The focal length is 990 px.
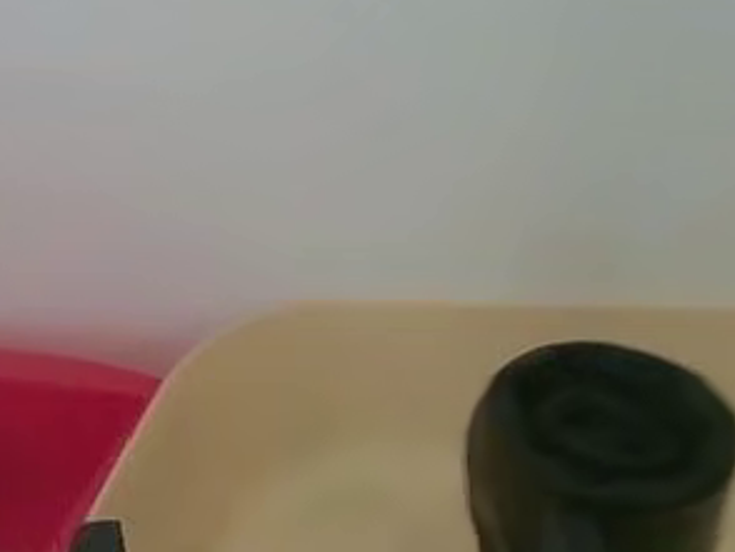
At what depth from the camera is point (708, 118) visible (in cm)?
28.1

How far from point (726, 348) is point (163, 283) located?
202 millimetres

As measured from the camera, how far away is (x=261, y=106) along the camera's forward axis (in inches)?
12.34

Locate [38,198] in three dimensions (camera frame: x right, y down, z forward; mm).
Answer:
(-124, -29, 365)

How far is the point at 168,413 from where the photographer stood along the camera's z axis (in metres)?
0.333

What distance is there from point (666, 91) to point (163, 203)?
17.3 cm

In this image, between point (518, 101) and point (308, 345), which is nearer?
point (518, 101)

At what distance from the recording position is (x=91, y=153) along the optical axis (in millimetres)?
344

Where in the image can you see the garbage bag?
(591, 488)

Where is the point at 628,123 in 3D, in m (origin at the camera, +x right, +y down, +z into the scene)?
(0.073, -0.043, 0.287)

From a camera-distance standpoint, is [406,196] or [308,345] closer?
[406,196]

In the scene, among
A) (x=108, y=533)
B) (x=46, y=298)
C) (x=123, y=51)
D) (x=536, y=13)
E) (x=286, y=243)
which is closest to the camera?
(x=108, y=533)

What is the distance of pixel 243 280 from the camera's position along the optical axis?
0.367m

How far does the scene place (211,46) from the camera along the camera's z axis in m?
0.303

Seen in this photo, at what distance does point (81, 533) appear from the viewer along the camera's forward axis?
0.164 meters

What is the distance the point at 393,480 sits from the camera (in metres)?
0.379

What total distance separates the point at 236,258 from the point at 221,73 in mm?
77

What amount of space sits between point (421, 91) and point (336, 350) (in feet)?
0.358
